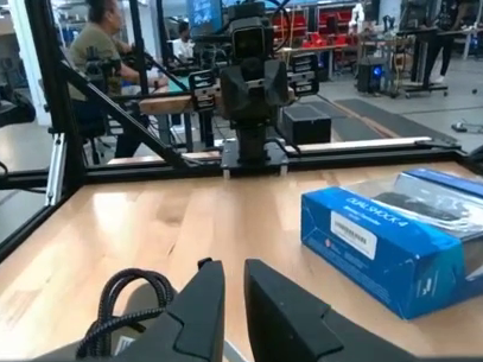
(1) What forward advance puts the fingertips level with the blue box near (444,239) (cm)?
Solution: Looking down the gripper's axis, the fingertips are behind the blue box near (444,239) by 20.6 centimetres.
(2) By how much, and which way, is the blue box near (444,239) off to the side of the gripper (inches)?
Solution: In the left-right direction, the blue box near (444,239) is displaced from the claw by 7.9 inches to the right.
